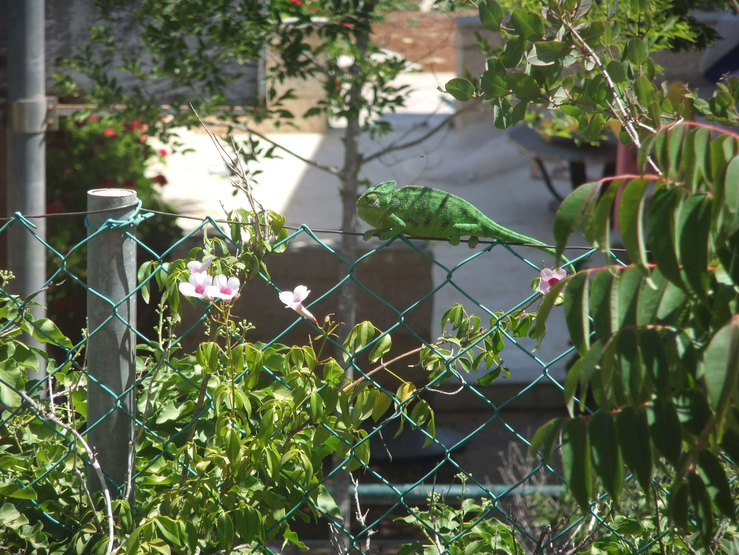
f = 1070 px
So is the wire tie on post at column 122, row 223 further from the camera than 20 inches, would you say? Return JSON.
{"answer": true}
Can you tell me whether the galvanized fence post at column 111, row 335 or point column 726, row 363 is closer to the camera? Return JSON.
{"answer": "point column 726, row 363"}
Could you work out the distance between the galvanized fence post at column 111, row 335 and the wire tie on post at column 122, row 223, in inches? Return JSON.
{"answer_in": 3.9}
depth of point column 95, row 436
(in inches) Return JSON.
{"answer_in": 37.7}
